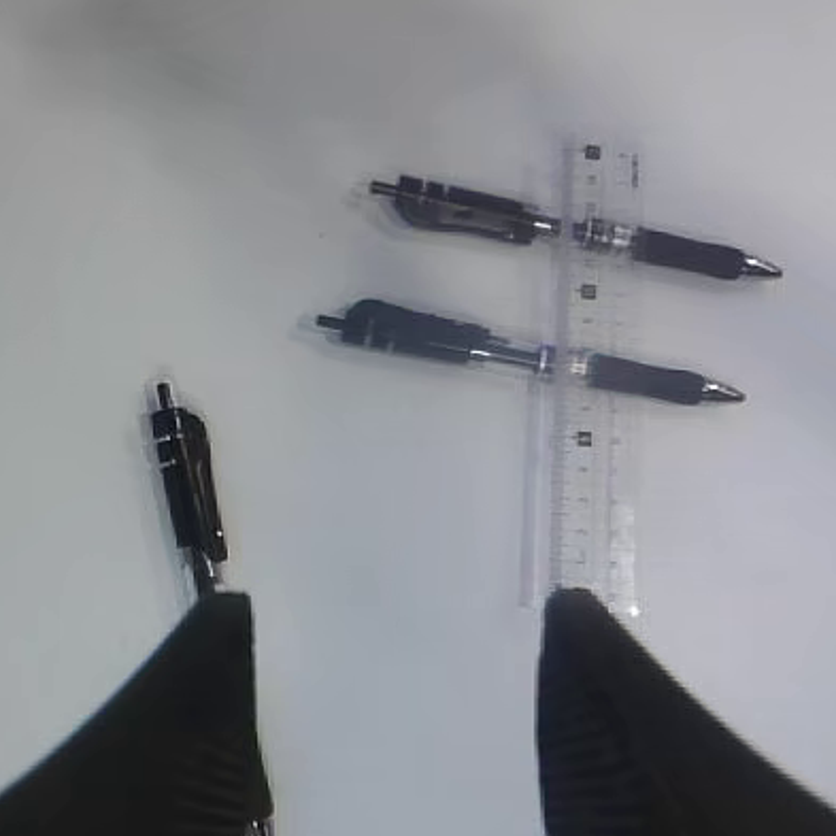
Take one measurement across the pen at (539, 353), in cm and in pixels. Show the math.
Physical size ≈ 14.3 cm
Edges: (323, 314), (739, 390)
Size in pixels = √((739 − 323)² + (390 − 314)²) = 423 px
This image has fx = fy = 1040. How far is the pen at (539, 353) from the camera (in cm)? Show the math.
Depth = focal length × physical size ÷ size in pixels = 1040 × 14.3 ÷ 423 = 35.2 cm
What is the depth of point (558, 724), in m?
0.11
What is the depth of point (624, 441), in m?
0.35
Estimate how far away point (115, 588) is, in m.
0.32
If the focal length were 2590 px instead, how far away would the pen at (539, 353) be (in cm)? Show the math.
Depth = focal length × physical size ÷ size in pixels = 2590 × 14.3 ÷ 423 = 87.6 cm
